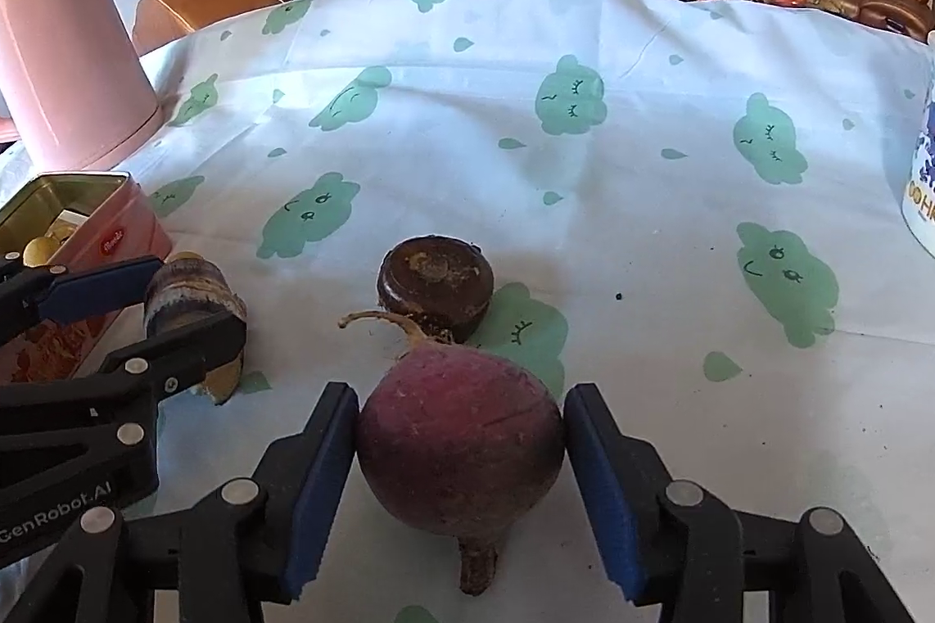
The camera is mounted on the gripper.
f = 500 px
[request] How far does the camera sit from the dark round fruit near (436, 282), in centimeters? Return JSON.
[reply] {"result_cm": 16.8}
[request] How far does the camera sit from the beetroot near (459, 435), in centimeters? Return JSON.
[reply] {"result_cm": 9.8}
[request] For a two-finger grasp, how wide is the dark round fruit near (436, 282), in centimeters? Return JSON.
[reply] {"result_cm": 4.0}
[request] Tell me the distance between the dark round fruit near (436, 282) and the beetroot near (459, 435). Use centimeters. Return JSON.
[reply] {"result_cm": 7.6}
